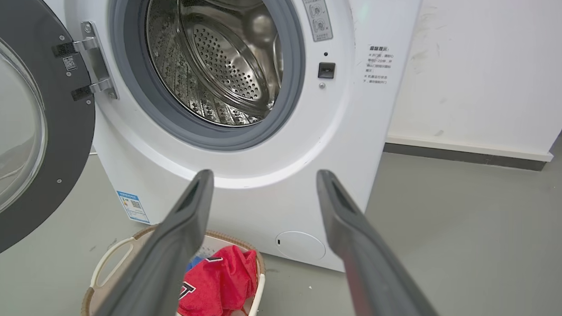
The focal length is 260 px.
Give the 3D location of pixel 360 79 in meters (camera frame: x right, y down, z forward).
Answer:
(0.103, -0.103, 0.354)

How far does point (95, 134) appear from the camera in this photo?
1.805 ft

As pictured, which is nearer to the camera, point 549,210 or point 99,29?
point 99,29

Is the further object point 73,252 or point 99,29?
point 73,252

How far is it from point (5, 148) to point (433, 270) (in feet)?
2.933

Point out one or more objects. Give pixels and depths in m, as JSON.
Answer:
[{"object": "white wall", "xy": [479, 54], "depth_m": 0.822}, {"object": "door", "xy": [77, 133], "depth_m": 0.443}, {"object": "metal hinge", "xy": [92, 59], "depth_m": 0.444}]

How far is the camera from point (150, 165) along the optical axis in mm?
555

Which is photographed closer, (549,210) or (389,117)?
(389,117)

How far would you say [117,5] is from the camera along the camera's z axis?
39.4 centimetres

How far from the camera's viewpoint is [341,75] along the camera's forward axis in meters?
0.374

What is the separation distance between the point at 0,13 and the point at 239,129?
1.249 feet

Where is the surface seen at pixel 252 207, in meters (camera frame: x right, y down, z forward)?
(-0.061, 0.104, 0.550)

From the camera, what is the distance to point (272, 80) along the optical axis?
79.1 cm

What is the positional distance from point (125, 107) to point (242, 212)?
326mm

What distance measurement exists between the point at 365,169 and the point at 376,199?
1.479 feet

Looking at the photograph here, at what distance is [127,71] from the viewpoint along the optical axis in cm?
45.8

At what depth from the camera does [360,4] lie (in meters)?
0.308

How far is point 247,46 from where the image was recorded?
753mm
